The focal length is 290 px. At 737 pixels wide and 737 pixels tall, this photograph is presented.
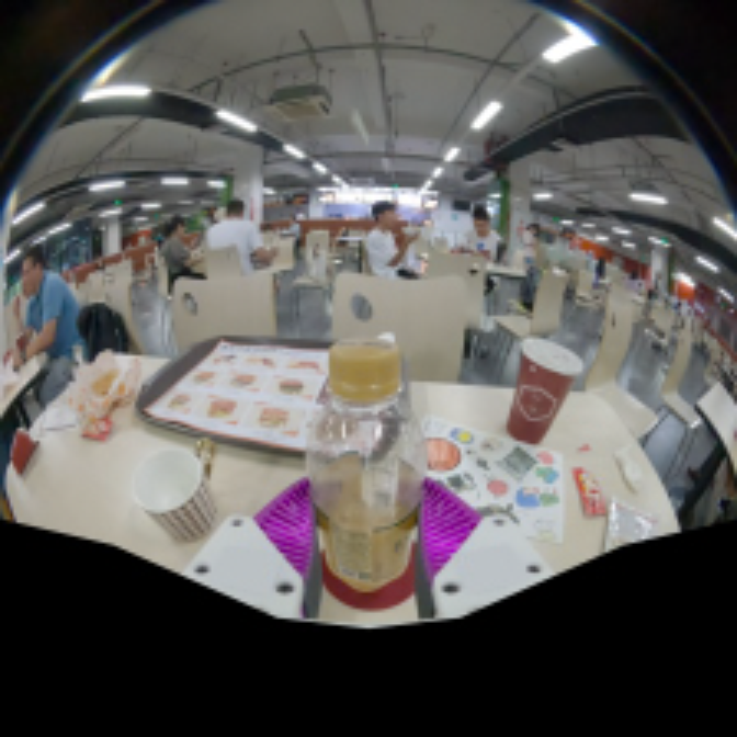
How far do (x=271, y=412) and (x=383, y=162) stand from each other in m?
7.833

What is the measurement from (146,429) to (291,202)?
26.201 feet

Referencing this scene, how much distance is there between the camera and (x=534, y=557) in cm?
6.3

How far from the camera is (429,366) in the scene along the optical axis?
747mm

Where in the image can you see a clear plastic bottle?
[363, 462]

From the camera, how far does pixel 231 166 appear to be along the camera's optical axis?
525.1 centimetres

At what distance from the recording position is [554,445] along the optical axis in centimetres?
33.4

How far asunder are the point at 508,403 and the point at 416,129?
6.322m

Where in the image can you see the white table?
(100, 501)

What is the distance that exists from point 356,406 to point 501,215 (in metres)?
6.900

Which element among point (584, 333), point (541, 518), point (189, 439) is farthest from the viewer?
point (584, 333)

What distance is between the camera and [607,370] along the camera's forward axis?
40.67 inches

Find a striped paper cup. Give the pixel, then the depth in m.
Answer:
(176, 491), 0.218 m

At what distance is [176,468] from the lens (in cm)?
22.0

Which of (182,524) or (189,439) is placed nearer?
(182,524)

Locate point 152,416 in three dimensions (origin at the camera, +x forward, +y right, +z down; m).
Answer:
(0.326, -0.318, 0.072)

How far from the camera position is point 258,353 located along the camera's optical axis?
1.733 feet

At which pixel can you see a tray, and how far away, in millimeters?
(258,399), 397 millimeters

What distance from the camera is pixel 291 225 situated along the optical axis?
6024 mm

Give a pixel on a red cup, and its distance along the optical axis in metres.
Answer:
[541,389], 0.300 metres

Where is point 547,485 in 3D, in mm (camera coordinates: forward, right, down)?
(274, 213, 142)

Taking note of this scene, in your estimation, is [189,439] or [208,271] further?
[208,271]

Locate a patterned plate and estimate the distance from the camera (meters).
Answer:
[488,468], 0.306 meters
